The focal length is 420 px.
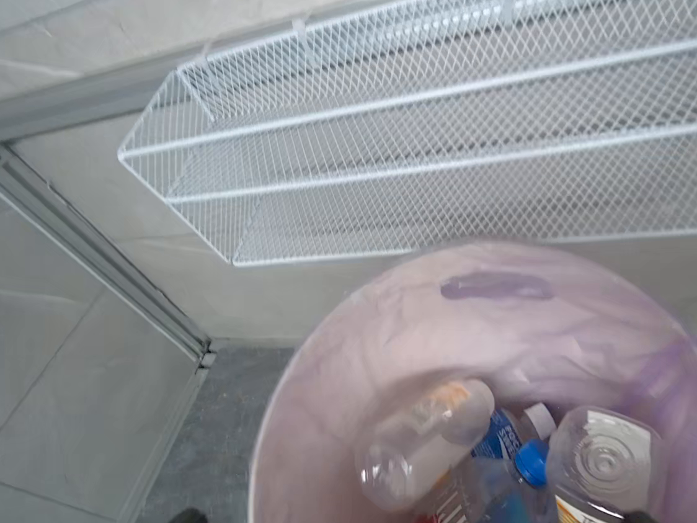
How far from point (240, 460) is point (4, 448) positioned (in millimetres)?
280

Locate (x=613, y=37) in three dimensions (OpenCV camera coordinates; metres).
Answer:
(0.187, -0.148, 0.277)

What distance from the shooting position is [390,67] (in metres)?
0.34

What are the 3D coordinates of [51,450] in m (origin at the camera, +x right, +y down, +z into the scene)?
(-0.399, 0.245, 0.629)

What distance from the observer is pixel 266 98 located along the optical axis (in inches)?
15.45

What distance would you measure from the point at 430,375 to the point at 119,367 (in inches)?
21.81

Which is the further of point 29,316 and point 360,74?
point 29,316

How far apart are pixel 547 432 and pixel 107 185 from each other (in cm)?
59.8

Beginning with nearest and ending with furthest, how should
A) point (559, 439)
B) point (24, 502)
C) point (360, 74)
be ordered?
1. point (559, 439)
2. point (360, 74)
3. point (24, 502)

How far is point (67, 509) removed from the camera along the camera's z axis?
2.091 ft

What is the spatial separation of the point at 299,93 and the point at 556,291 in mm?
265

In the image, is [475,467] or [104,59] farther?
[104,59]

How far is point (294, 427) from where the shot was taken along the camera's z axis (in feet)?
0.94

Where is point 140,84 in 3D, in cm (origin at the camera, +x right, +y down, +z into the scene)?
(-18.2, -14.8, 42.5)

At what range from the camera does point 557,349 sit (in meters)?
0.32

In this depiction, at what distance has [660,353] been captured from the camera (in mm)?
218

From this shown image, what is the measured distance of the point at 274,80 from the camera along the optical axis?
1.241 feet

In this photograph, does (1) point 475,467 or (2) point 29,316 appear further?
(2) point 29,316

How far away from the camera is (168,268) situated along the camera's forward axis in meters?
0.70

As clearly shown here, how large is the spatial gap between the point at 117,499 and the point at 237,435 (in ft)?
0.74

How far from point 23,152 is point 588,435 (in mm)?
694

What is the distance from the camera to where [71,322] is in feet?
2.19

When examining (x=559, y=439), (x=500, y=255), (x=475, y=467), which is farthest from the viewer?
(x=475, y=467)
